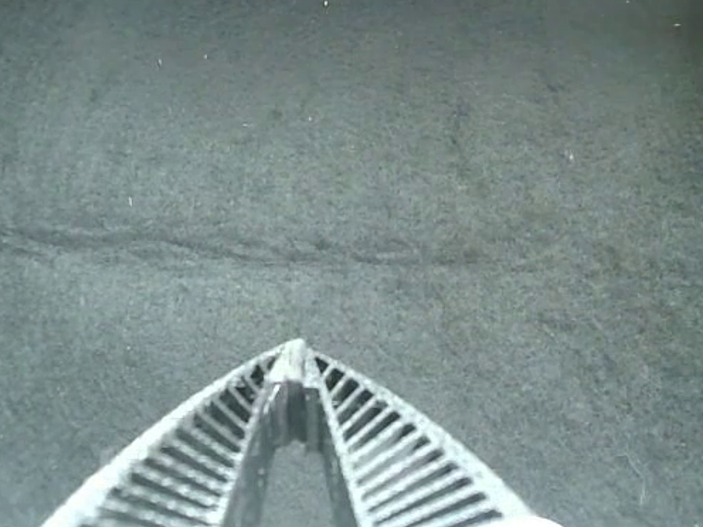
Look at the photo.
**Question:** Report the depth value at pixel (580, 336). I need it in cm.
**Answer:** 25.3cm

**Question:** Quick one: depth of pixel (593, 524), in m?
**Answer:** 0.220m

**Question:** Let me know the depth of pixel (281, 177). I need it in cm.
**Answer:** 28.7cm

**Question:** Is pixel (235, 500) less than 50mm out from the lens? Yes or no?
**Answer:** no

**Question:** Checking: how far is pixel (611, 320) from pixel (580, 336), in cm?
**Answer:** 1.5cm

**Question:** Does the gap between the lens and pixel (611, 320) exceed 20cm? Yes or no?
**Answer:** yes

